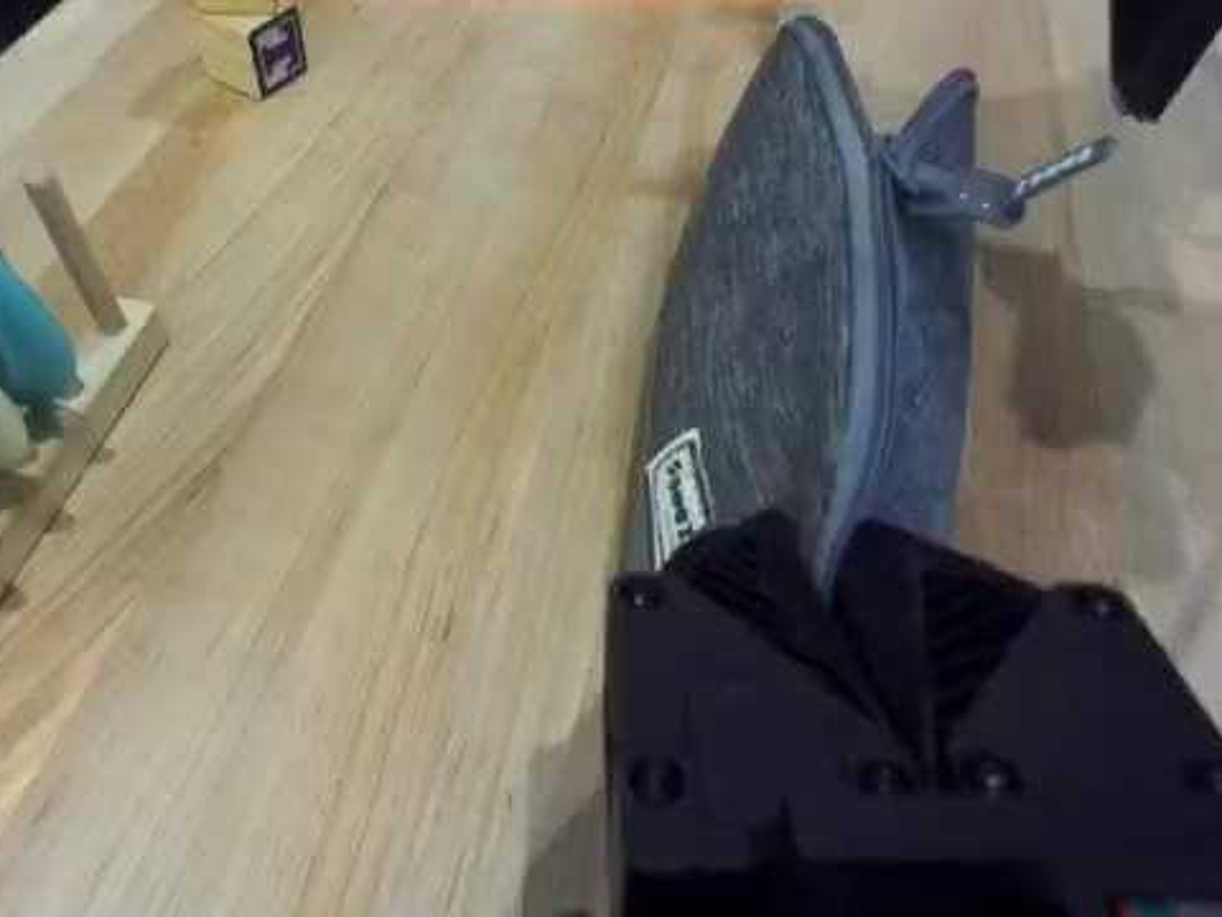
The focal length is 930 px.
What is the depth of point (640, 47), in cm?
43.4
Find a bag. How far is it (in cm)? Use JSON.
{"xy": [823, 332], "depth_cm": 22.1}
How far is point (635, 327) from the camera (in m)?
0.326
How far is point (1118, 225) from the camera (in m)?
0.384
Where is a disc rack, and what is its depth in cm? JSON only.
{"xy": [103, 408], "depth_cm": 27.7}
